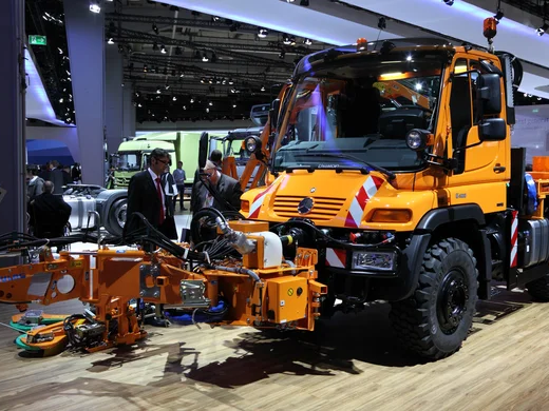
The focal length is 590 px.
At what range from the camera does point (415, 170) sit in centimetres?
430

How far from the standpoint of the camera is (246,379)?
13.7ft

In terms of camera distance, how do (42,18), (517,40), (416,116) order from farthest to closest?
1. (42,18)
2. (517,40)
3. (416,116)

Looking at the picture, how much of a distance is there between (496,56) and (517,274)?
207cm

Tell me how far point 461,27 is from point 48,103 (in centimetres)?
2097

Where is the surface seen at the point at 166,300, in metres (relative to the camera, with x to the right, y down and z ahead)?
(-0.70, 0.62, 3.84)

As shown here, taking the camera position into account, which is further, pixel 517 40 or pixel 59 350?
pixel 517 40

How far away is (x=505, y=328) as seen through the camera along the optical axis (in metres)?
5.57

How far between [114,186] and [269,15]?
9.22m

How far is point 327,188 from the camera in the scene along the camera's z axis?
14.4 feet

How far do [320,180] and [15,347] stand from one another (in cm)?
290

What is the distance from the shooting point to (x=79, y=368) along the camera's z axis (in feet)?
14.4

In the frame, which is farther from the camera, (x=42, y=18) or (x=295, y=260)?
(x=42, y=18)

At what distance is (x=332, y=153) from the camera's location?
465cm

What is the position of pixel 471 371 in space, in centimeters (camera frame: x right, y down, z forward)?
(147, 124, 434)

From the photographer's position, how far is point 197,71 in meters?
25.4

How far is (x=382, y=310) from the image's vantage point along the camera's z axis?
20.5 ft

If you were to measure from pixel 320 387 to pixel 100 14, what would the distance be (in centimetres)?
1242

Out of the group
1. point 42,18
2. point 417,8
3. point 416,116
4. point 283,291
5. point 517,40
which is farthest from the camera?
point 42,18

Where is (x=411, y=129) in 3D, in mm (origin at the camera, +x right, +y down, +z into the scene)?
(1039, -582, 4448)

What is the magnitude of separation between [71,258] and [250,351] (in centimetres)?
165

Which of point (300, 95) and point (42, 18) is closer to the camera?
point (300, 95)

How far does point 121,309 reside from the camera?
15.8 ft
